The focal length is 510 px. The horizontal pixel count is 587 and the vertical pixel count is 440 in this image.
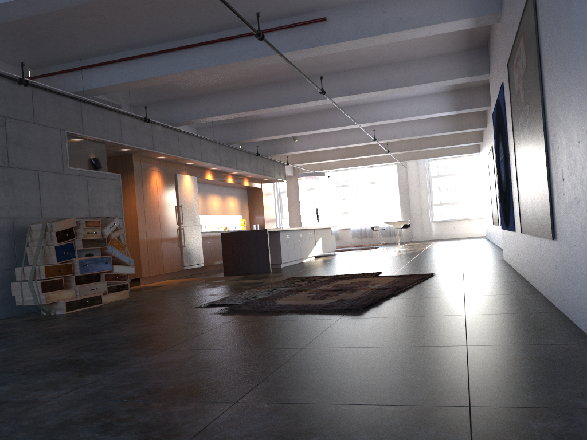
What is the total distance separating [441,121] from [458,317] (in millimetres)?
12052

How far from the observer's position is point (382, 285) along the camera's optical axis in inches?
265

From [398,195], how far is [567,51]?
69.3 feet

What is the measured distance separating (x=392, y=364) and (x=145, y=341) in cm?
229

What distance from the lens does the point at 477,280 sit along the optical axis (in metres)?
6.66

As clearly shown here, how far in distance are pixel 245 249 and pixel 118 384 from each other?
8.47 meters

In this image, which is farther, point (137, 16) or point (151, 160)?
point (151, 160)

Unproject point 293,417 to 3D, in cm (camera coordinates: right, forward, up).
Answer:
(-10, 223, -82)

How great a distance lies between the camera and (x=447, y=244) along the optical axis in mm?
17912

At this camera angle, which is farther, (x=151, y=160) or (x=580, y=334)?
(x=151, y=160)

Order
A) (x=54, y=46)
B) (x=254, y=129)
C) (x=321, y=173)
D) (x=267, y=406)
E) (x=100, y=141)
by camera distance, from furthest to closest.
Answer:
(x=321, y=173)
(x=254, y=129)
(x=100, y=141)
(x=54, y=46)
(x=267, y=406)

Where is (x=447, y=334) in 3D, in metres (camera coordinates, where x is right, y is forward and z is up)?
(0.95, 3.62, -0.74)

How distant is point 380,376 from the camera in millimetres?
2737

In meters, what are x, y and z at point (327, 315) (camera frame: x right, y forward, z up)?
(0.12, 4.82, -0.81)

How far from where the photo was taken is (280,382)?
9.05ft

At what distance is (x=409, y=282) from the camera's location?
684 centimetres

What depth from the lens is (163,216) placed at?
446 inches

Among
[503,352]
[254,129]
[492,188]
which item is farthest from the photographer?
[492,188]

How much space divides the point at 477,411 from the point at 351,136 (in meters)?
14.4

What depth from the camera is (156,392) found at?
2.78 meters

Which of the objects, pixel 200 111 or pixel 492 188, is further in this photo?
pixel 492 188

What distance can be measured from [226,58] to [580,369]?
6.68 metres

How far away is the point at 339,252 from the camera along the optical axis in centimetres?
1799
